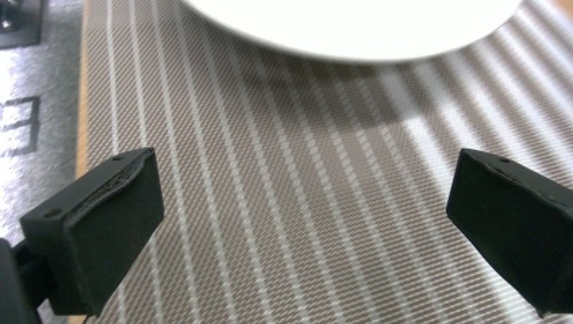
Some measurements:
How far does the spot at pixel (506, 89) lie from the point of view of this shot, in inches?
6.5

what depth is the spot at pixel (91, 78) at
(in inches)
5.9

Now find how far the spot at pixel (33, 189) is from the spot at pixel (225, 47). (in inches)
33.1

